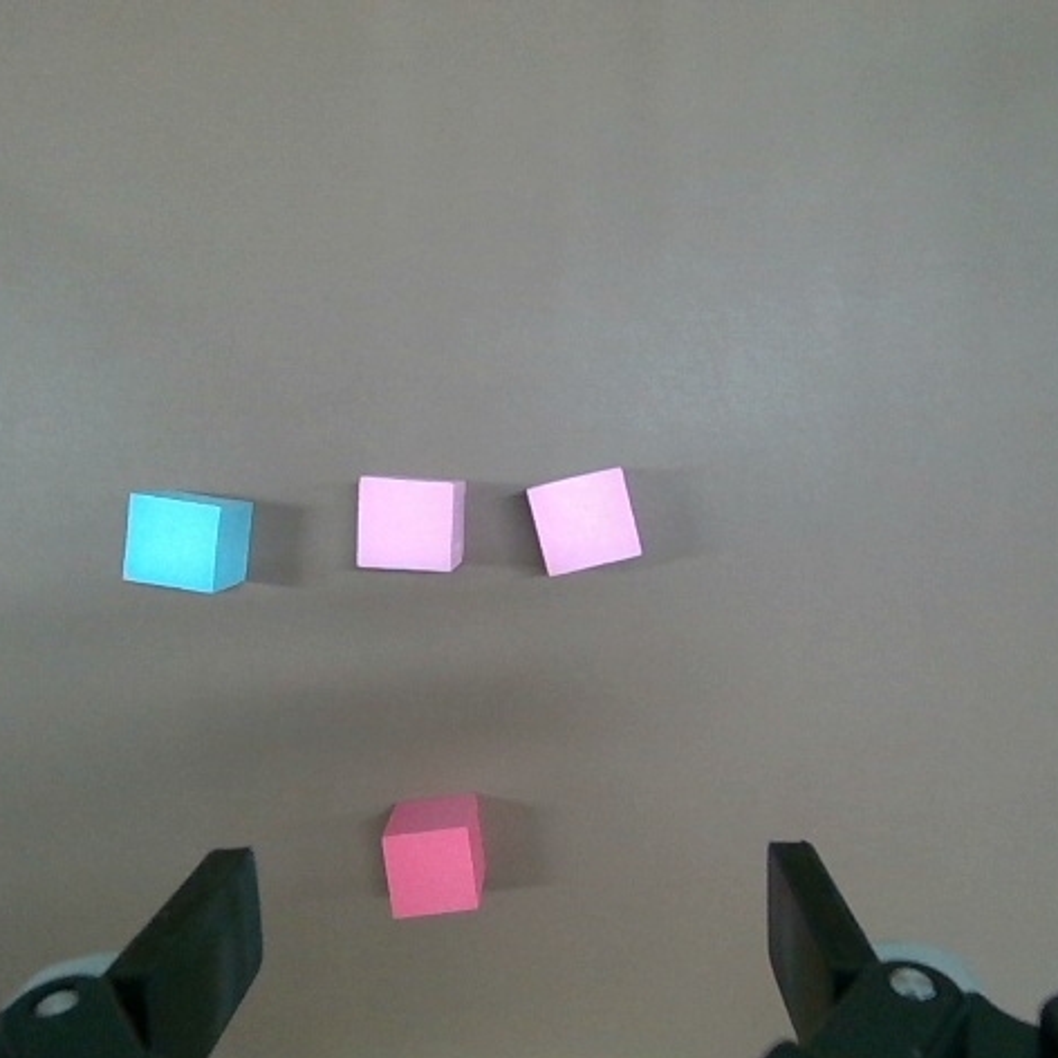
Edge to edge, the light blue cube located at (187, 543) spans eight centimetres.
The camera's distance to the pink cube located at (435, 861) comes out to fifty-eight centimetres.
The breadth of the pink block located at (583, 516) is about six centimetres.
